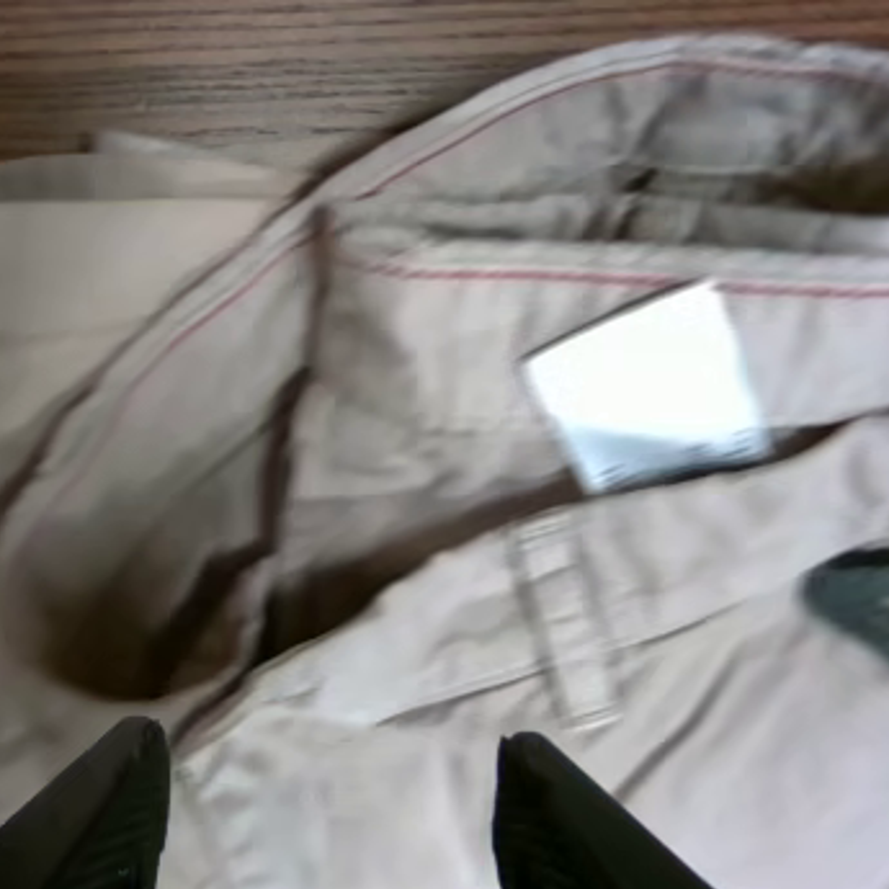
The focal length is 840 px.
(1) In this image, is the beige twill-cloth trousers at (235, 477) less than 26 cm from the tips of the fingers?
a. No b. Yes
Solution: b
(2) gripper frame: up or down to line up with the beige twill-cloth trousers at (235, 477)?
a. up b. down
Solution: b
